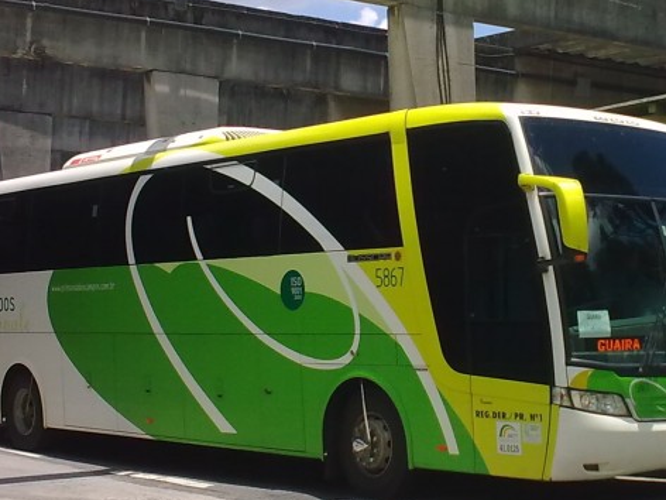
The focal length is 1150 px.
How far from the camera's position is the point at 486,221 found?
9.67 m

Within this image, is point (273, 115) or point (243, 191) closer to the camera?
point (243, 191)

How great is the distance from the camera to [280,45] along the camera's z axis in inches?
958

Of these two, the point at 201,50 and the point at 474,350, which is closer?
the point at 474,350

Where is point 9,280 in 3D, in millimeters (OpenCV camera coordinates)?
(-4296, 403, 15256)

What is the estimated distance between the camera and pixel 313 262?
11.1 meters

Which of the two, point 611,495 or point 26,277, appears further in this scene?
point 26,277

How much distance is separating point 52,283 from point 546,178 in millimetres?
7663

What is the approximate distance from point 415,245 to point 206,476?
417cm

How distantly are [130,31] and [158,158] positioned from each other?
9763mm

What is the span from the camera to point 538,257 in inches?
362

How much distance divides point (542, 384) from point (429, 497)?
85.1 inches

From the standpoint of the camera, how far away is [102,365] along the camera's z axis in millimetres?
13848

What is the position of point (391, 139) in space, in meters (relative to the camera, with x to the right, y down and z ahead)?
(0.54, -1.01, 10.48)

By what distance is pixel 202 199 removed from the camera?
486 inches

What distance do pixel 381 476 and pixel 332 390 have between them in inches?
37.9

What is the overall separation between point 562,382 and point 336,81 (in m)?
16.6

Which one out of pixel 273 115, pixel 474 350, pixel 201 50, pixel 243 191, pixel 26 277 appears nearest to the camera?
pixel 474 350

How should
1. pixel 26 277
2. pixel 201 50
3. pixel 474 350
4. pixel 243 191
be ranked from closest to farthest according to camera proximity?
pixel 474 350 → pixel 243 191 → pixel 26 277 → pixel 201 50

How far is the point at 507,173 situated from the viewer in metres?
9.51

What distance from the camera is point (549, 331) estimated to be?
9.14 meters

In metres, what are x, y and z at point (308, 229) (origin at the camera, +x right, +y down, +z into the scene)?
(-0.24, -0.20, 11.15)

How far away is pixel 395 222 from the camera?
10.4 m
